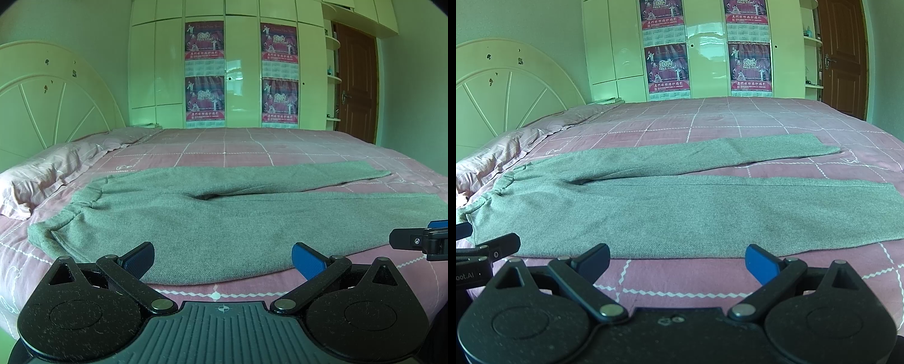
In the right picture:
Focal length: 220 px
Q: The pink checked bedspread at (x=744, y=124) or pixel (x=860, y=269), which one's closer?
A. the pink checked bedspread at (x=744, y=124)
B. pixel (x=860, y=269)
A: B. pixel (x=860, y=269)
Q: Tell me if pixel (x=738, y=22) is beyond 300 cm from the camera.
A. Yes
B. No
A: B. No
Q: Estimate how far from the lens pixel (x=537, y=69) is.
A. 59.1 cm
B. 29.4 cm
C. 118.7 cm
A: C. 118.7 cm
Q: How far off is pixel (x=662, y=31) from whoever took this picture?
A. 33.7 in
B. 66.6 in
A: B. 66.6 in
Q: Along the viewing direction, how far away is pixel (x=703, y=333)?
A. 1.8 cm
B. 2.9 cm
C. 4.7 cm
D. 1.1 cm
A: C. 4.7 cm
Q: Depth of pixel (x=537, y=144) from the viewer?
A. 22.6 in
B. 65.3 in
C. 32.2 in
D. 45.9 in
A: C. 32.2 in
